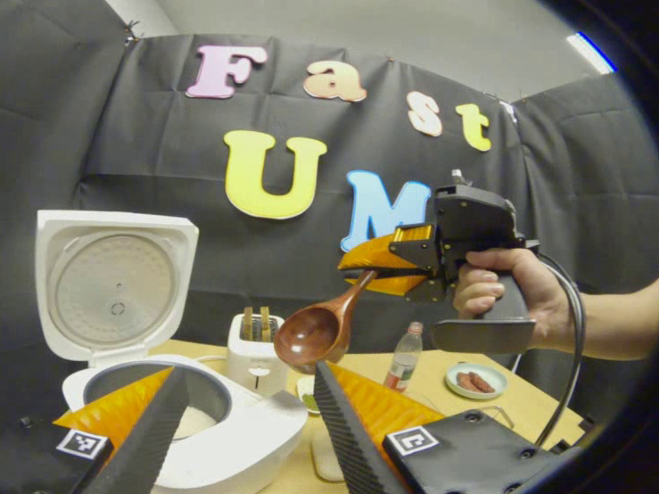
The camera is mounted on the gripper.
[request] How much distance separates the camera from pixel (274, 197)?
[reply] 0.942 m
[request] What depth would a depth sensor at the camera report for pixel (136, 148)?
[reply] 0.789 m
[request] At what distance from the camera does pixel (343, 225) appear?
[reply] 1.024 m
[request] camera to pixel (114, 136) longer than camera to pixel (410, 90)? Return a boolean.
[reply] false
